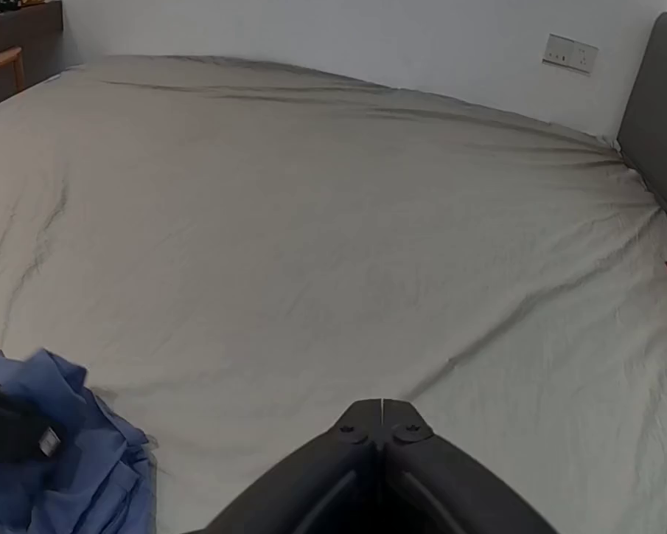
1. When you look at this photo, can you tell me which of the two, pixel 338,68 or pixel 199,479, is positioned farther away from the camera that took it?
Pixel 338,68 is more distant.
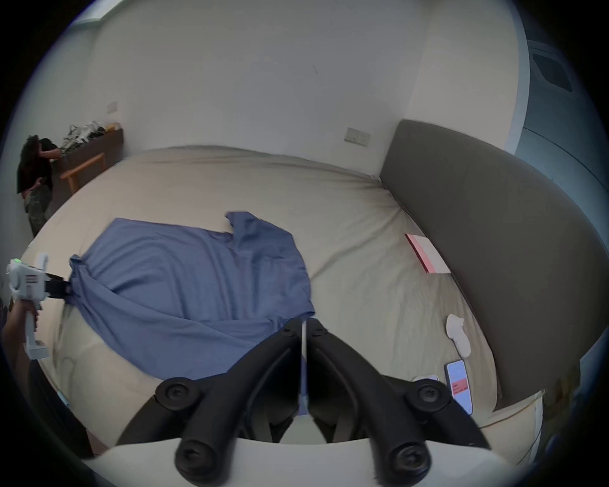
2. When you look at this photo, can you tell me which of the two, pixel 328,369 or pixel 431,357, is positioned farther away from the camera that took it?
Pixel 431,357 is more distant.
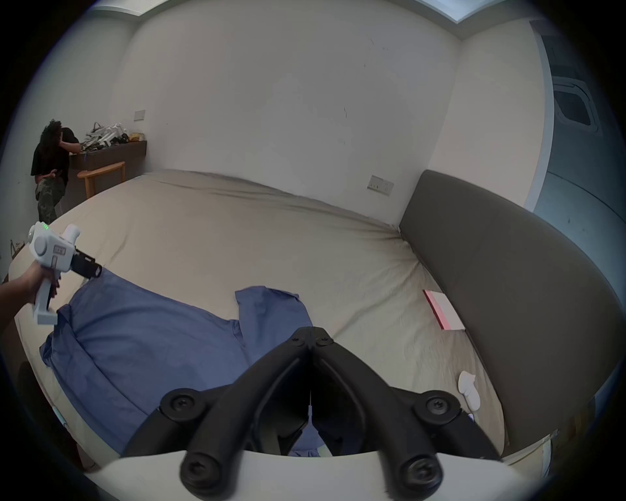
3. When you look at this photo, can you tell me which of the two, pixel 157,268 or pixel 261,171, is positioned farther away from the camera that took it?
Pixel 261,171 is more distant.
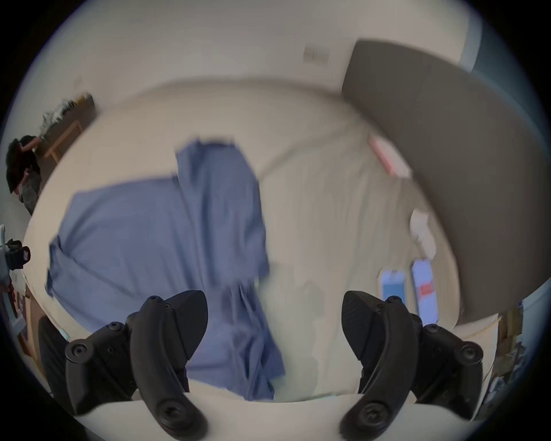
4. When you look at this photo, can you tell me which of the two, pixel 324,251 or pixel 252,114, is positioned farther away from the camera that took it?
Pixel 252,114 is more distant.
